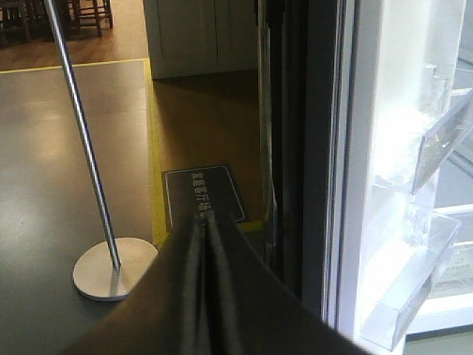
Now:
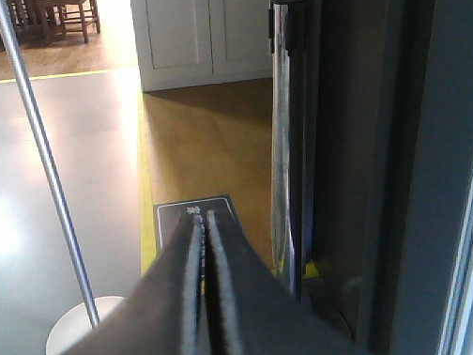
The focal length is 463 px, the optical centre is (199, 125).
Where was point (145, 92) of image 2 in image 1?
[155, 79]
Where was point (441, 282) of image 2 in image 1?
[327, 129]
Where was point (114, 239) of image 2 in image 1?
[127, 197]
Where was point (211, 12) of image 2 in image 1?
[216, 6]
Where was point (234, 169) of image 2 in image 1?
[233, 143]
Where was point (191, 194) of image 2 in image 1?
[196, 163]
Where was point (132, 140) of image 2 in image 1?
[143, 120]
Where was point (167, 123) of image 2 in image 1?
[175, 106]
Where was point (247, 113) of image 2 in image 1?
[247, 97]
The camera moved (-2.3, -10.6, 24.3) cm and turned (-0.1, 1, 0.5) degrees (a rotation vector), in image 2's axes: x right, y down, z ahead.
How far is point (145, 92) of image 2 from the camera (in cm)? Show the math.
Same point in image 1: (155, 79)
Lens distortion: small
Without the rotation = (155, 79) rotated by (0.1, -1, -0.5) degrees = (146, 79)
Shift in y = 79 − 92 = -13 px
Pixels from centre = 79 − 125 = -46 px
Depth = (focal length × move down − pixels from centre × move ahead) / shift = (463 × (-10.6) − (-46) × 24.3) / (-13) = (-4907.8 − (-1117.8)) / (-13) = -3790 / (-13) = 291.5 cm
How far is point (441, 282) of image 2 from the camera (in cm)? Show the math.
Same point in image 1: (327, 129)
Lens distortion: small
Without the rotation = (327, 129) rotated by (0.1, -1, -0.5) degrees = (318, 127)
Shift in y = 127 − 282 = -155 px
Pixels from centre = 127 − 125 = 2 px
Depth = (focal length × move down − pixels from centre × move ahead) / shift = (463 × (-10.6) − 2 × 24.3) / (-155) = (-4907.8 − 48.6) / (-155) = -4956.4 / (-155) = 32.0 cm
